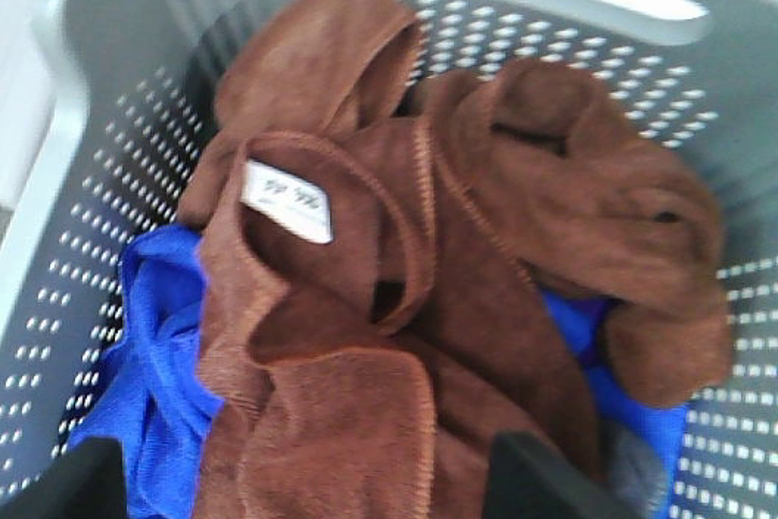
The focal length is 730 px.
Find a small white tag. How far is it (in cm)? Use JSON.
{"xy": [288, 199], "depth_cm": 24.7}
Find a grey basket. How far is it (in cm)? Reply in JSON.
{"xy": [137, 47], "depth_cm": 24.8}
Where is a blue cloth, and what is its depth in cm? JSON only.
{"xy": [153, 406], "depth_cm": 29.7}
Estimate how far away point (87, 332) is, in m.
0.290
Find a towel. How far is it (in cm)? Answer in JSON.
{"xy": [596, 207], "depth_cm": 27.3}
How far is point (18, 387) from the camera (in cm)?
24.5
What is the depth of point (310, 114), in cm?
27.7
